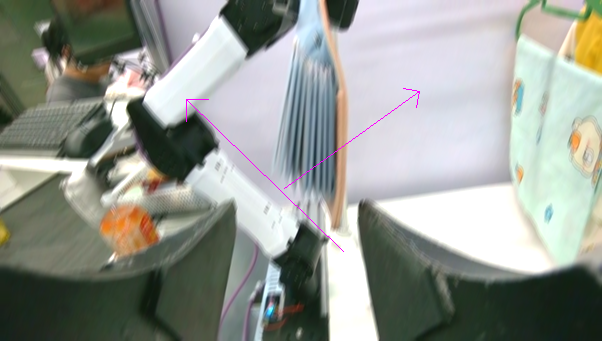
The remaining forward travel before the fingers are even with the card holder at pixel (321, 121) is 0.007 m.
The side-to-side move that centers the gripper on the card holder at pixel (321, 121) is 0.010 m to the right.
